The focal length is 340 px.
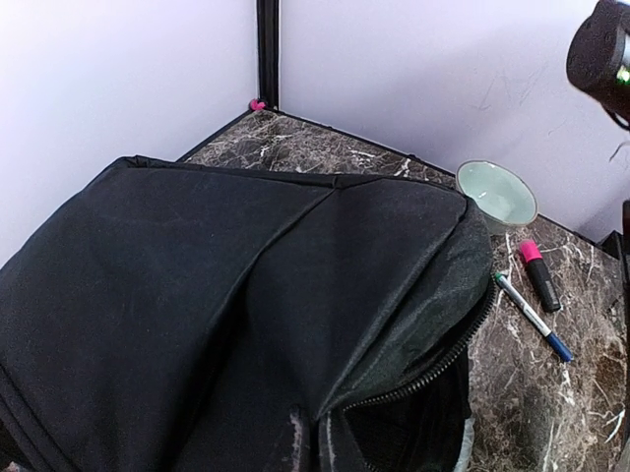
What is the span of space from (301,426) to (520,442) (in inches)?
11.94

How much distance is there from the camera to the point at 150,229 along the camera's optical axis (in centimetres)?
21.6

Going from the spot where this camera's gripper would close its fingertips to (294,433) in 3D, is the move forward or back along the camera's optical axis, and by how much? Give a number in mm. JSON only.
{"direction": "back", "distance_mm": 20}

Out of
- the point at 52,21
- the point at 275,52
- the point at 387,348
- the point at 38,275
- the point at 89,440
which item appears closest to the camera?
the point at 387,348

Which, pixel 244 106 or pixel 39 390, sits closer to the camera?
pixel 39 390

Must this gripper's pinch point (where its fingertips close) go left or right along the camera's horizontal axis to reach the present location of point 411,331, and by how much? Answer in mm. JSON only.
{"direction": "right", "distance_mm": 31}

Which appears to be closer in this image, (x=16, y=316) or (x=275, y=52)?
(x=16, y=316)

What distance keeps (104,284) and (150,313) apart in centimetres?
4.7

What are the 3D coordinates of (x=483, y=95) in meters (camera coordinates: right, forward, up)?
(0.278, 0.448, 0.222)

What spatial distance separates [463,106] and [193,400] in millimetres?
540

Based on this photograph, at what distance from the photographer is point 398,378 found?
3.88 inches

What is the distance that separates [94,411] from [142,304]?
7.2 centimetres

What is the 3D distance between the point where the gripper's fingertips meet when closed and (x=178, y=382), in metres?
0.097

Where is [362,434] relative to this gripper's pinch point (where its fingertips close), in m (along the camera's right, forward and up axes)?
(0.039, 0.123, -0.089)

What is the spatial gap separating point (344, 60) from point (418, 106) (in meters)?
0.154

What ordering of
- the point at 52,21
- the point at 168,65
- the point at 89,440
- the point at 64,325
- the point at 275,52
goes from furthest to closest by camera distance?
the point at 275,52, the point at 168,65, the point at 52,21, the point at 64,325, the point at 89,440

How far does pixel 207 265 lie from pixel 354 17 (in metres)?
0.491

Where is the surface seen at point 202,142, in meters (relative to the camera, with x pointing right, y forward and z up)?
(-0.182, 0.555, 0.166)

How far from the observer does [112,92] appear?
0.360 metres

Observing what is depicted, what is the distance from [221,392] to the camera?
0.159 meters

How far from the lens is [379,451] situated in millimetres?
207

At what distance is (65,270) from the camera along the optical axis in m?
0.199

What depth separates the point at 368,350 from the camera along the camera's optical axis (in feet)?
0.314

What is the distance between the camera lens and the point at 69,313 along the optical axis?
0.181 m

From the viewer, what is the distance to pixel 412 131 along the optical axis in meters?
0.559

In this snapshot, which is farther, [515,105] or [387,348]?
[515,105]

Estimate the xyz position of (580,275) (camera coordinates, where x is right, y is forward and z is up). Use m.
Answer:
(0.392, 0.371, -0.055)
